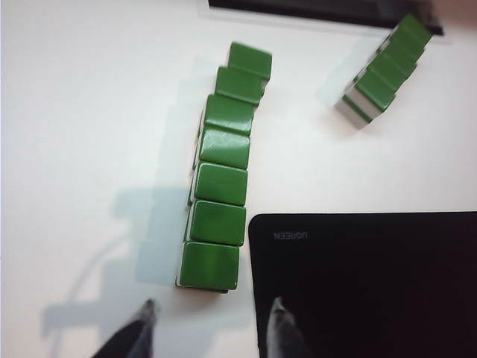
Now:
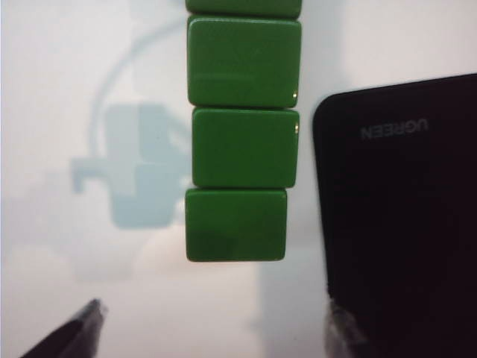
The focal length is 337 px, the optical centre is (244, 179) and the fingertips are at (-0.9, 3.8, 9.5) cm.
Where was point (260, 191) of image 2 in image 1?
[225, 245]
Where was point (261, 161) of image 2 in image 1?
[226, 229]
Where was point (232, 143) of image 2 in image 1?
[212, 218]
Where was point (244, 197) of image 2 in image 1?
[216, 247]
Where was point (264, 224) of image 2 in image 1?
[226, 265]
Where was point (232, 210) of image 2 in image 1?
[209, 254]
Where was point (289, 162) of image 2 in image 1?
[240, 231]
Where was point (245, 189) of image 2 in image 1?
[217, 244]
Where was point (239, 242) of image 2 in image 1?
[211, 274]
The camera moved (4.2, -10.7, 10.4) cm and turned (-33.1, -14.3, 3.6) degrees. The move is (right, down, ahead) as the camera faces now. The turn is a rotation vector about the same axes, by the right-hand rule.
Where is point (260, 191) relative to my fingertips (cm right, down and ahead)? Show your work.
Same point in image 1: (225, 245)
Lens distortion: small
Corrected for the turn = (225, 245) rotated by (33.1, 14.3, -3.6) degrees = (312, 39)
Shift in y = 39 - 191 = -152 px
Pixels from centre = 39 - 179 = -140 px
Depth = (focal length * move down - pixels from centre * move ahead) / shift = (337 * (-10.7) - (-140) * 10.4) / (-152) = (-3605.9 - (-1456)) / (-152) = -2149.9 / (-152) = 14.1 cm
Right of the camera = (x - centre x) * depth / focal length = (260 - 244) * 14.1 / 337 = 0.7 cm
Down from the camera = (y - centre y) * depth / focal length = (191 - 179) * 14.1 / 337 = 0.5 cm
Offset = (right, down, depth) - fingertips = (0.7, 0.5, 14.1) - (-0.9, 3.8, 9.5) = (1.6, -3.3, 4.6) cm
If I closed now, would that point be between the fingertips? no
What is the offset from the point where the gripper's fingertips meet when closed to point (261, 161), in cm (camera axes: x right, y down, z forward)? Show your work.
Same point in image 1: (226, 229)
Lens distortion: small
Corrected for the turn = (226, 229) rotated by (33.1, 14.3, -3.6) degrees = (312, 20)
Shift in y = 20 - 161 = -141 px
Pixels from centre = 20 - 179 = -159 px
Depth = (focal length * move down - pixels from centre * move ahead) / shift = (337 * (-10.7) - (-159) * 10.4) / (-141) = (-3605.9 - (-1653.6)) / (-141) = -1952.3 / (-141) = 13.8 cm
Right of the camera = (x - centre x) * depth / focal length = (261 - 244) * 13.8 / 337 = 0.7 cm
Down from the camera = (y - centre y) * depth / focal length = (161 - 179) * 13.8 / 337 = -0.7 cm
Offset = (right, down, depth) - fingertips = (0.7, -0.7, 13.8) - (-0.9, 3.8, 9.5) = (1.6, -4.5, 4.3) cm
If I closed now, would that point be between the fingertips? no
